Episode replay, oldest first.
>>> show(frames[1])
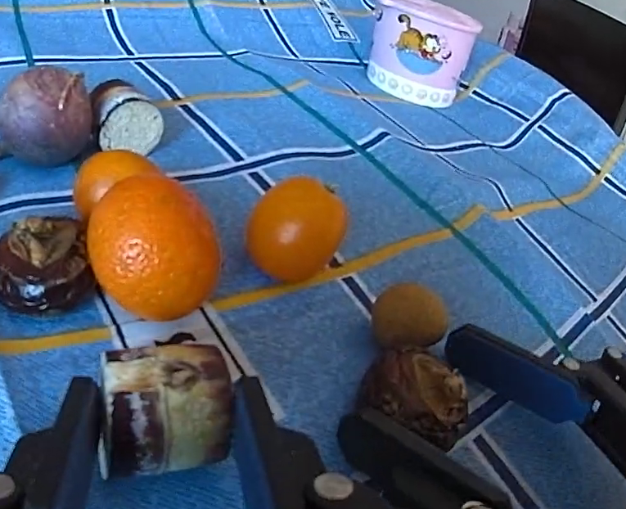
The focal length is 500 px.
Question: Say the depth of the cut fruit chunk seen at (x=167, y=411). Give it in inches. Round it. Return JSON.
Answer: {"result_in": 4}

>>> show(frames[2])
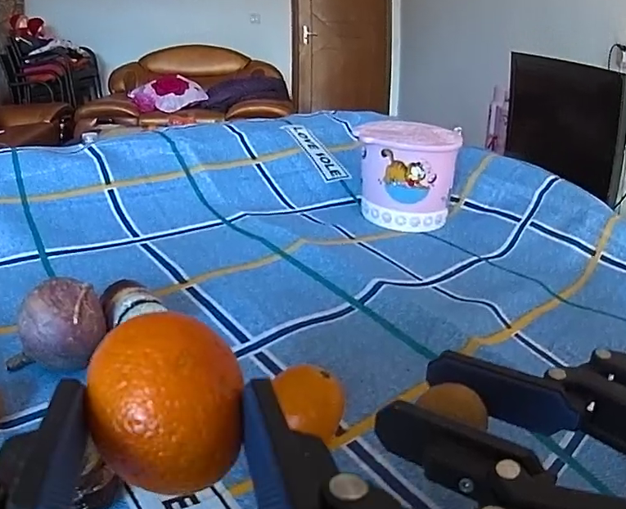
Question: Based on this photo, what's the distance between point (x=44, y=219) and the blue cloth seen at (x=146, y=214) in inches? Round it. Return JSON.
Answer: {"result_in": 3}

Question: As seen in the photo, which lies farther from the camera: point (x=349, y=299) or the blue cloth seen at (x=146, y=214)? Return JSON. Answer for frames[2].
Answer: {"result": "blue cloth seen at (x=146, y=214)"}

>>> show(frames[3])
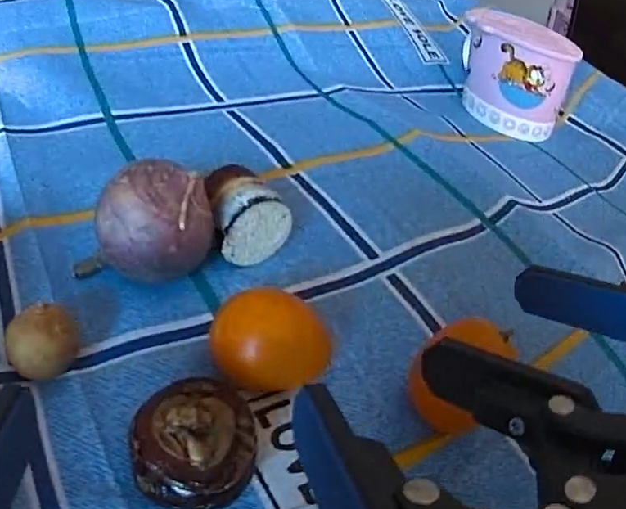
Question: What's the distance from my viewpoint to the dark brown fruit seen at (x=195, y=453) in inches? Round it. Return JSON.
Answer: {"result_in": 5}

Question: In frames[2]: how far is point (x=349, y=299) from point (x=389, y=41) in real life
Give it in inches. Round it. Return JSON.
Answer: {"result_in": 172}

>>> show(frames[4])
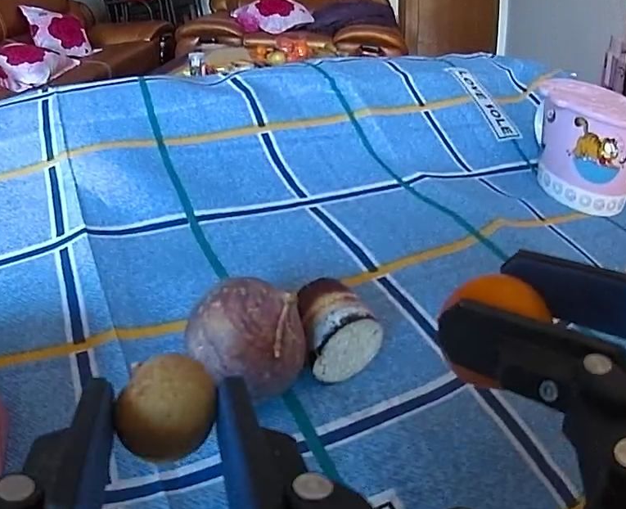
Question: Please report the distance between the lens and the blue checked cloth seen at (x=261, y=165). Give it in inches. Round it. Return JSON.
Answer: {"result_in": 14}

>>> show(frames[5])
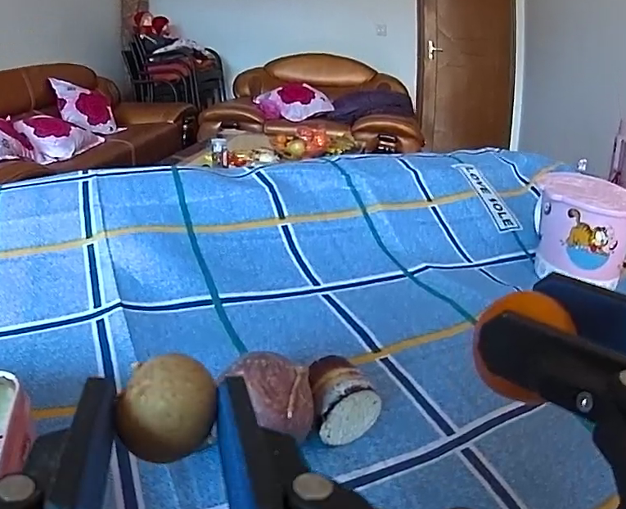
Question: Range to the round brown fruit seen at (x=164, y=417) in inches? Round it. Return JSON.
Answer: {"result_in": 4}

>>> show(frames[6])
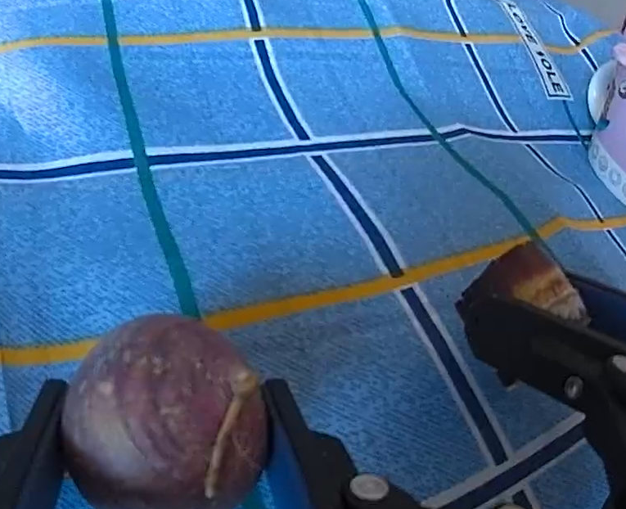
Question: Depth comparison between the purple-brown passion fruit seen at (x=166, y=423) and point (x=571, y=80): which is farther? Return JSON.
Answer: {"result": "point (x=571, y=80)"}

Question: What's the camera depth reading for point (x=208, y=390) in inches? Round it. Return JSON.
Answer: {"result_in": 3}

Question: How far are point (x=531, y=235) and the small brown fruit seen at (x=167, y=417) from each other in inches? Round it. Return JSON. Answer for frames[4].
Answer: {"result_in": 11}

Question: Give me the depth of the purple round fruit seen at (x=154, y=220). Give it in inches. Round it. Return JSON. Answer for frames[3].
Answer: {"result_in": 6}

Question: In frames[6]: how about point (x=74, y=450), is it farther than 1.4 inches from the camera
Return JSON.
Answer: {"result": true}

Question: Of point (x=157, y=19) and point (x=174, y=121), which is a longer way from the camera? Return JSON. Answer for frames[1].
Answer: {"result": "point (x=157, y=19)"}

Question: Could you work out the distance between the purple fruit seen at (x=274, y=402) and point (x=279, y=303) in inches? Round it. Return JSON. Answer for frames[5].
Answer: {"result_in": 6}

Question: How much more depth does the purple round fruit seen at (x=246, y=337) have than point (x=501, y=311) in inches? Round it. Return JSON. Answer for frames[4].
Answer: {"result_in": 2}

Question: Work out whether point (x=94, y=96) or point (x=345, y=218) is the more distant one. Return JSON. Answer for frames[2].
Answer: {"result": "point (x=94, y=96)"}

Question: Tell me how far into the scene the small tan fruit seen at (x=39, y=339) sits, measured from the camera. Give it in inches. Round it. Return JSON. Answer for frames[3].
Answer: {"result_in": 5}

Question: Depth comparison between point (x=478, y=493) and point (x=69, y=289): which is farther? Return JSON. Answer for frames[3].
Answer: {"result": "point (x=69, y=289)"}

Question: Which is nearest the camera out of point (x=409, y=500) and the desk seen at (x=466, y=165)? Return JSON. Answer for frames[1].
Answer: {"result": "point (x=409, y=500)"}

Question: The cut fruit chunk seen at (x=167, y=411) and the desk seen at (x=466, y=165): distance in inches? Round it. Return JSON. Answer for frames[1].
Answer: {"result_in": 11}

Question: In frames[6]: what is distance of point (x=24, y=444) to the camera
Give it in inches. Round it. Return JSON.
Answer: {"result_in": 3}

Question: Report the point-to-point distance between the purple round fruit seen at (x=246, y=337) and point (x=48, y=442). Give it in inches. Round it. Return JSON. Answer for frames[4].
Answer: {"result_in": 4}

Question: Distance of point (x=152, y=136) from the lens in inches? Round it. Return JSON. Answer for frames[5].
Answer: {"result_in": 112}

